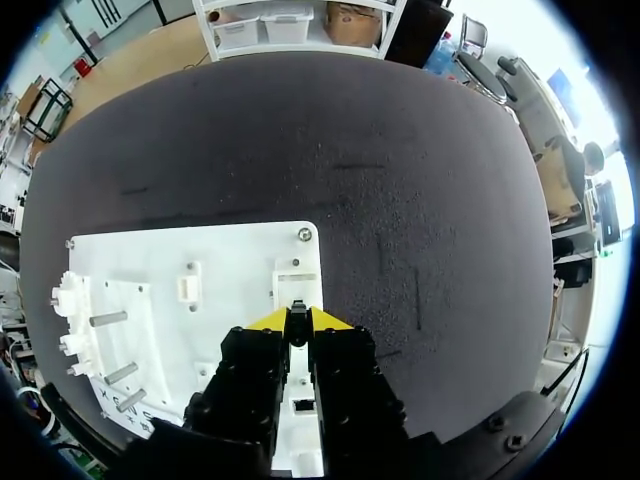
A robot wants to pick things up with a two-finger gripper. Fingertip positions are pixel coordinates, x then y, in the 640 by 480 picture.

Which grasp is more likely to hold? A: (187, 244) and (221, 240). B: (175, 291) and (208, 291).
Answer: B

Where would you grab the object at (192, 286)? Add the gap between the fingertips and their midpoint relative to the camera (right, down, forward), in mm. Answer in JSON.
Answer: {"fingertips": [[172, 286], [211, 289]], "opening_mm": 34, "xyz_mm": [-85, 39, 133]}

